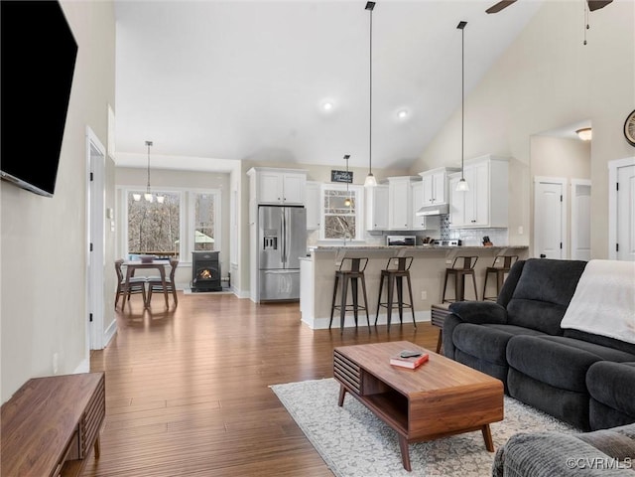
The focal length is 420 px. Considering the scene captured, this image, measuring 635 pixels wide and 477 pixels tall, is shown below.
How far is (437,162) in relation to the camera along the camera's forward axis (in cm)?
827

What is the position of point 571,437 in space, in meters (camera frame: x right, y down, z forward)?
(0.69, 0.54, 1.15)

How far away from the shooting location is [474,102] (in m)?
7.37

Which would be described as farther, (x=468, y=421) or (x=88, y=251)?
(x=88, y=251)

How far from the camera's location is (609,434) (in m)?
1.23

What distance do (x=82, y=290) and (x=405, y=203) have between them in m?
6.51

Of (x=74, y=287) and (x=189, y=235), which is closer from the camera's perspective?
(x=74, y=287)

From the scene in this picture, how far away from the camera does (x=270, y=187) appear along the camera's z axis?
7770mm

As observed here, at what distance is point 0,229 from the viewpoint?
1864 millimetres

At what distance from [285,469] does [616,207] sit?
5.10 metres

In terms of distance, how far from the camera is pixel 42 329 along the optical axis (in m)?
2.43

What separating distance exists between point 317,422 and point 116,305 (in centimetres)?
551

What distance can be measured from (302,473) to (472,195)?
19.4 ft

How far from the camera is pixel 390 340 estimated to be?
15.7 ft

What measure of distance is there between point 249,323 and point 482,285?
343 cm

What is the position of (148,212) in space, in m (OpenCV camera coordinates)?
(-3.88, -0.60, 9.69)

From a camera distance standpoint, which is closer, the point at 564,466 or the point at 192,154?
the point at 564,466

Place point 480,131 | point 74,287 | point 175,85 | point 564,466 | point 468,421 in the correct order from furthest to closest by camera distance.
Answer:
point 480,131
point 175,85
point 74,287
point 468,421
point 564,466

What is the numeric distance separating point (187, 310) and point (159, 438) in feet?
14.6

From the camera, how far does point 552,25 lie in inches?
234

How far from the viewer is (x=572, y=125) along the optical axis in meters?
5.80

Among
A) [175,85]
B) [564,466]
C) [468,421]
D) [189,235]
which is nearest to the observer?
[564,466]

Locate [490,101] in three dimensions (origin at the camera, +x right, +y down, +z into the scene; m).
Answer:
(2.89, -2.28, 7.05)
